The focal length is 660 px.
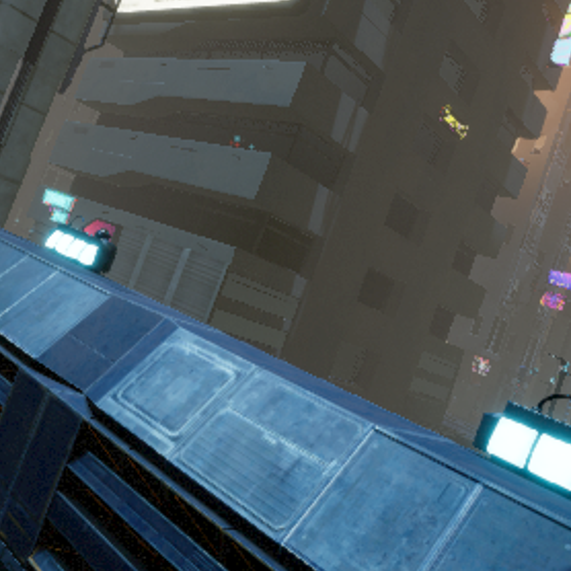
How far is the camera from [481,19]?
1098 inches

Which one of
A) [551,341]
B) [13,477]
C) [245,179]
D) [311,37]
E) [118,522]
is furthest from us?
[551,341]

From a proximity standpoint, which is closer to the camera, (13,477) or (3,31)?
(13,477)

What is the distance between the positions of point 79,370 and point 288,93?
15721 mm

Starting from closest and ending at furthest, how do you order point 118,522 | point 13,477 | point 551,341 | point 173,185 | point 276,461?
point 276,461 < point 118,522 < point 13,477 < point 173,185 < point 551,341

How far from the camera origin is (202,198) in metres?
22.6

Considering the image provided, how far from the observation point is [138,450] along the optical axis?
4610mm

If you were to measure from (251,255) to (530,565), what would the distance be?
1682 cm

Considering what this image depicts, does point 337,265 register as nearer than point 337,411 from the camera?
No

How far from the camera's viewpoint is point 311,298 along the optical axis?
2289cm

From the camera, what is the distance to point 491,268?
4428cm

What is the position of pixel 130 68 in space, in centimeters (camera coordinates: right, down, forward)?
(-619, -866, 2477)

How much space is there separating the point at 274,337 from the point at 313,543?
718 inches

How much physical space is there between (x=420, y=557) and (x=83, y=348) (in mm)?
3201

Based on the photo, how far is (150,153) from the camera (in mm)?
22735

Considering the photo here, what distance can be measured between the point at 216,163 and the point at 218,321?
5048 millimetres

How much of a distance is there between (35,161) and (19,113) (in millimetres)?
32060

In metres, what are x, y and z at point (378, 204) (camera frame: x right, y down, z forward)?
(3.16, -3.03, 24.52)

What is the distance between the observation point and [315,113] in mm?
20539

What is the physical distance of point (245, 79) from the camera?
823 inches

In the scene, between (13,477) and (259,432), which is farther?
(13,477)

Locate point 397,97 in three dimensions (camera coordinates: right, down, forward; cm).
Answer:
(377, -670, 2367)

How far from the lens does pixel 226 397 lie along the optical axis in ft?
15.4
